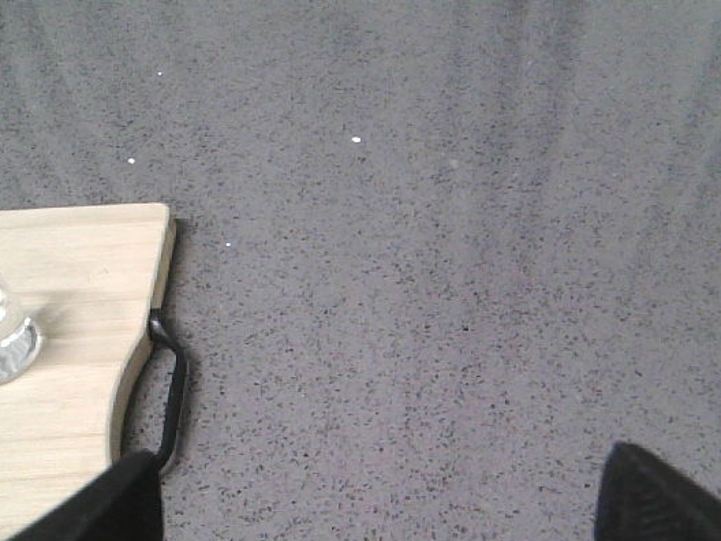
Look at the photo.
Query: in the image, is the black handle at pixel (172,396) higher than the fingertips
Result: yes
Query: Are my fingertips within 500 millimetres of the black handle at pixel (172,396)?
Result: yes
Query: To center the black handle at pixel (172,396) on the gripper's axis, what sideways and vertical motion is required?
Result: left: 101 millimetres; down: 79 millimetres
